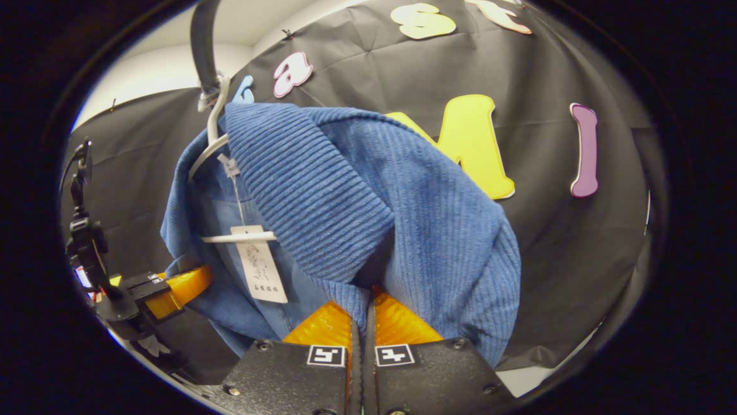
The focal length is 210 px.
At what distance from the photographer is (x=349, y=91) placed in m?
0.563

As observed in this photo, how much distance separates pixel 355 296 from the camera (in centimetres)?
10.7

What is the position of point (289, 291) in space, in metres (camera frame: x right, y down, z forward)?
(-0.079, 0.096, 0.177)

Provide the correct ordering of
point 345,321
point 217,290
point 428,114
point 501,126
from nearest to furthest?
point 345,321 < point 217,290 < point 501,126 < point 428,114

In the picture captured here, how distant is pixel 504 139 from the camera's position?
0.407 metres

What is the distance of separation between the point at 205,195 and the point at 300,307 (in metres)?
0.177

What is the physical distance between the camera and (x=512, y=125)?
38.8 cm

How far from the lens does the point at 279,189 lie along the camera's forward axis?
0.101 m

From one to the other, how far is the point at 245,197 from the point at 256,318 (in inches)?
6.39

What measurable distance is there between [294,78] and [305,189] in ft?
2.711

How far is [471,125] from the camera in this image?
429 millimetres

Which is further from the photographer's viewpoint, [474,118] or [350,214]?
[474,118]

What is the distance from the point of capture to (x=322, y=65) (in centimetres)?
57.9

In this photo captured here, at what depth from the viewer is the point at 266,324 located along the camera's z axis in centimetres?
18.4

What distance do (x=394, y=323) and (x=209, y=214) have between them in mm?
226

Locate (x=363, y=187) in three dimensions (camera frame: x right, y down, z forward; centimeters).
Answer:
(-0.2, -1.2, 10.6)

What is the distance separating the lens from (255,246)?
17.4 centimetres

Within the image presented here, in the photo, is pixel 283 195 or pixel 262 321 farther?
pixel 262 321

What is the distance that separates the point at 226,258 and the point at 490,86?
2.294ft

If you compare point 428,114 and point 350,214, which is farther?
point 428,114

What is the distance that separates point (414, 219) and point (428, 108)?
506mm

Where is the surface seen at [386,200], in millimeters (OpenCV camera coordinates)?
(10, -4, 109)

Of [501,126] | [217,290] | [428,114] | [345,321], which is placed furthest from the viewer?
[428,114]
